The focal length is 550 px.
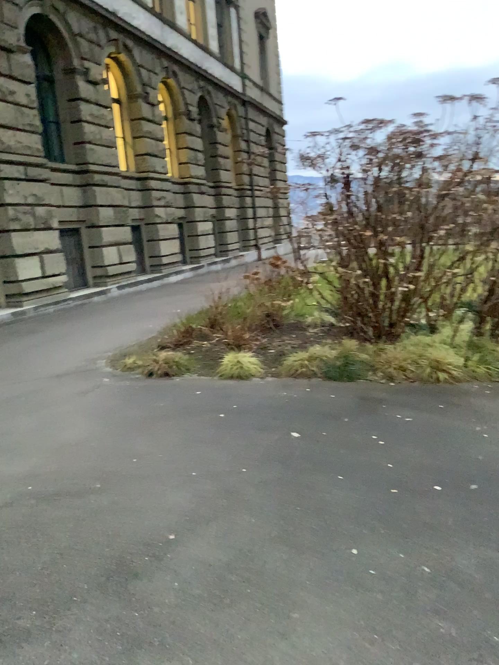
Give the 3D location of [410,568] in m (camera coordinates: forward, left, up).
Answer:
(2.46, -0.72, -1.09)

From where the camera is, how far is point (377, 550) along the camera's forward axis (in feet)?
8.55

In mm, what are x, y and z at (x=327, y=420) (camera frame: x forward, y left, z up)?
(4258, -609, -736)

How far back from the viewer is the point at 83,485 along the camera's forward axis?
11.3 ft

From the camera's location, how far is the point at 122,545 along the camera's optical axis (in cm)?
276

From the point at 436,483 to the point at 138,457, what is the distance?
195cm

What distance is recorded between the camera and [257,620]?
7.17 feet

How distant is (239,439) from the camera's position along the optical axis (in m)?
4.01

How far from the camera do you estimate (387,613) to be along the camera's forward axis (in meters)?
2.20

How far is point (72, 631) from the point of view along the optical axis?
7.21 ft

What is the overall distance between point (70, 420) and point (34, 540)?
1.83 meters

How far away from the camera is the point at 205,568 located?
99.5 inches

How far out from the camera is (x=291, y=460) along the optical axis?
362 centimetres

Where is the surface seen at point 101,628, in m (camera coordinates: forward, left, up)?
(2.20, 0.58, -1.21)

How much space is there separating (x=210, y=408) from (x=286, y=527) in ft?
6.42

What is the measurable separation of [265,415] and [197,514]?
152 cm

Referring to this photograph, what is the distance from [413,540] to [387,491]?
1.61 ft
